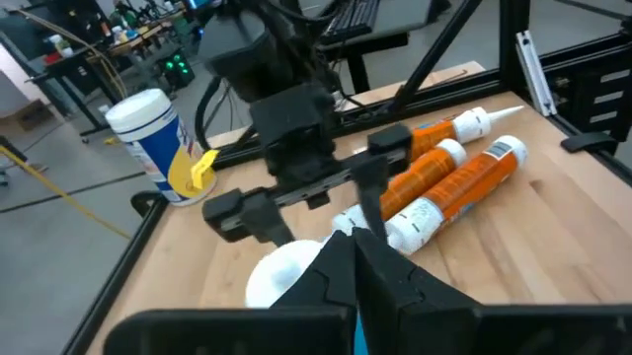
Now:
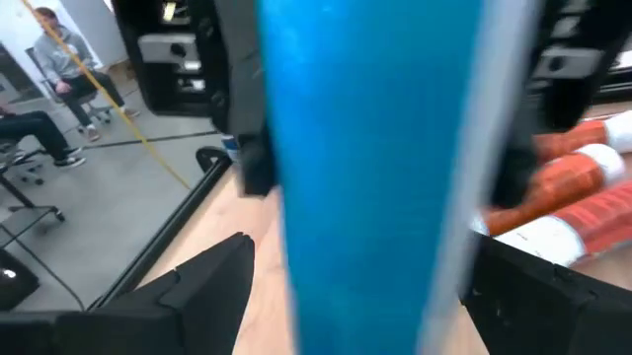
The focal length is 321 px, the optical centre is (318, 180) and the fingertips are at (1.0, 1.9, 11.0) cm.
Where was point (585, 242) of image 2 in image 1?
[442, 211]
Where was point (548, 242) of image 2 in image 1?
[420, 216]
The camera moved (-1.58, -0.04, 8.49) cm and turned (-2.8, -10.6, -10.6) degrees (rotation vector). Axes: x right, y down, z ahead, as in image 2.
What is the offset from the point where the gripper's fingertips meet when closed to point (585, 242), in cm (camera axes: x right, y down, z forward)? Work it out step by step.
Match in image 1: (442, 211)
Lens distortion: small
Without the rotation = (442, 211) rotated by (2.8, 10.6, 10.6) degrees = (508, 227)
Disparity in x = 508 - 585 = -77 px
Pixels from centre = 508 - 318 = 190 px
Depth = (focal length · move right - pixels from centre · move ahead) / disparity = (321 · (-1.58) - 190 · 8.49) / (-77) = (-507.18 - 1613.1) / (-77) = -2120.28 / (-77) = 27.5 cm
Right of the camera ≈ 23.2 cm
Down from the camera ≈ 5.3 cm
Offset = (right, down, depth) - fingertips = (23.2, 5.3, 27.5) - (1.0, 1.9, 11.0) = (22.2, 3.4, 16.5) cm
Between the fingers? no
